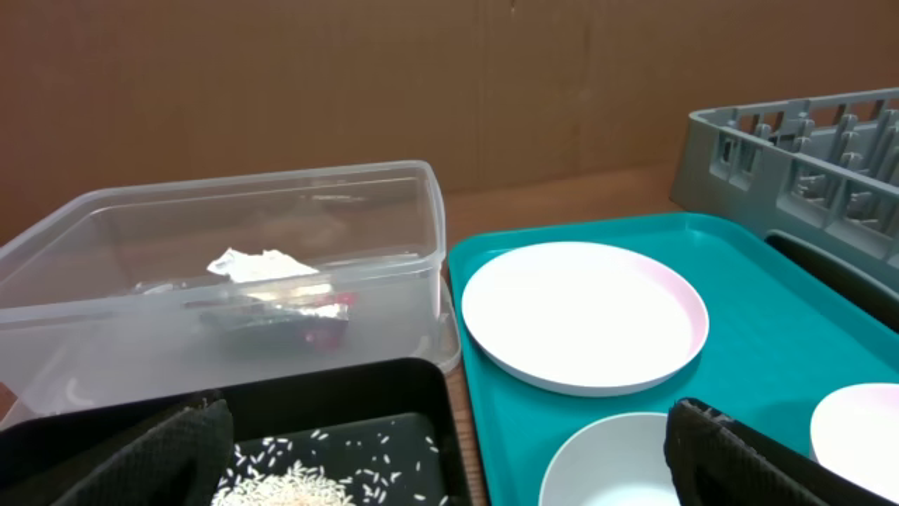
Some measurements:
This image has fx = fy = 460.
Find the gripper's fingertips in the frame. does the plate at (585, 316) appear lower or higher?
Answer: Higher
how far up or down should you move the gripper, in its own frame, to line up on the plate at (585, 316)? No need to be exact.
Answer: Down 14 centimeters
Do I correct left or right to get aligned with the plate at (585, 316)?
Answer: Right
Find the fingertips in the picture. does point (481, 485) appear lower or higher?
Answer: Lower
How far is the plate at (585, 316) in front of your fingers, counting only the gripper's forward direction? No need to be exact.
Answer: Roughly 24 centimeters
